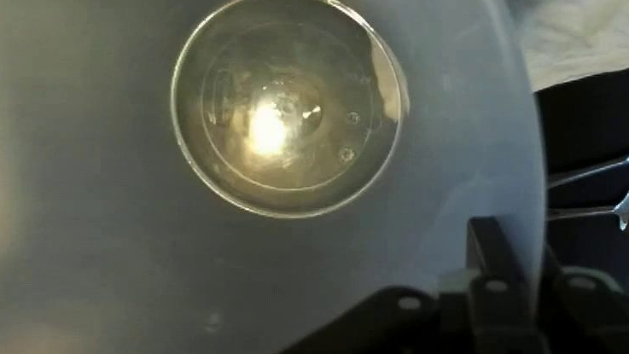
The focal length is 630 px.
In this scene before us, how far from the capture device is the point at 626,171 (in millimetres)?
585

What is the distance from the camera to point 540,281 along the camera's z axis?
0.130m

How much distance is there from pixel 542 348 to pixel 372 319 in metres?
0.031

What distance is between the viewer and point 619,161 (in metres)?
0.577

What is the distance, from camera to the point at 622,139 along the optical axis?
569mm

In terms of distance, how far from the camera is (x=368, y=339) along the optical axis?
10.7cm

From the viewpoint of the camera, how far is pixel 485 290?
0.122 meters

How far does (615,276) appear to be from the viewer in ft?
2.088

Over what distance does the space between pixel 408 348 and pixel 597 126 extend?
20.12 inches

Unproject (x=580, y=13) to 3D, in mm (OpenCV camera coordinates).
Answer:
(212, -131, 478)

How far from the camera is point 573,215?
23.18 inches

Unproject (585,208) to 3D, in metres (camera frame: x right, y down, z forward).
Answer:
(0.267, 0.031, 0.591)

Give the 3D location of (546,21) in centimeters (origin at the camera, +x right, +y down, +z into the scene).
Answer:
(18.1, -12.2, 47.3)

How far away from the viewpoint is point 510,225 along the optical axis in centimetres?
15.3
